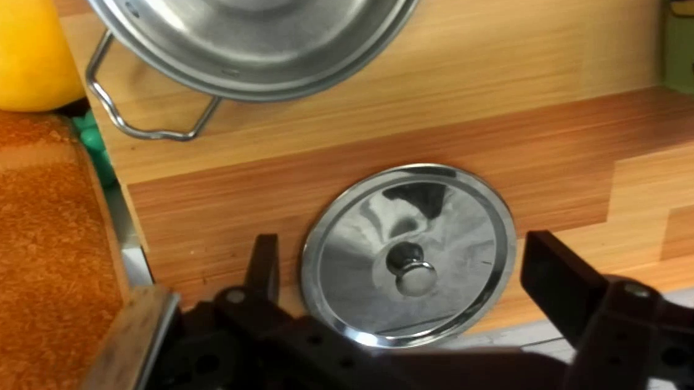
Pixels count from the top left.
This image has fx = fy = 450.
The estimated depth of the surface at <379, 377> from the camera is 3.3 in.
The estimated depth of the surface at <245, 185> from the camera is 7.3 in.
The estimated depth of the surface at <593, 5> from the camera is 6.9 in.
